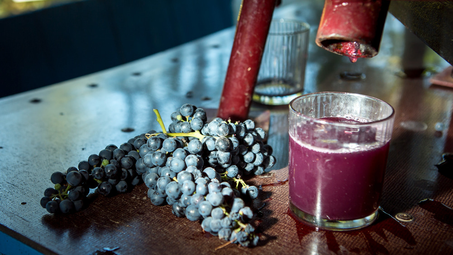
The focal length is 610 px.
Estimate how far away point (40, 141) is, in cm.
64.4
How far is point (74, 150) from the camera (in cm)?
61.9
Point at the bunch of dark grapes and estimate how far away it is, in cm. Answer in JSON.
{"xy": [179, 172], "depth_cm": 47.9}
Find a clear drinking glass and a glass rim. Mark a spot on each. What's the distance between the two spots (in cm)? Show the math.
Clear drinking glass: pixel (337, 158), depth ≈ 44.5 cm
Glass rim: pixel (342, 124), depth ≈ 43.5 cm
Difference in the image plane ≈ 2.5 cm
Depth difference = 44.5 - 43.5 = 1.0 cm
Total distance = √(difference in the image plane² + depth difference²) = √(2.5² + 1.0²) = 2.7 cm
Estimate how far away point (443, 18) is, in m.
0.454
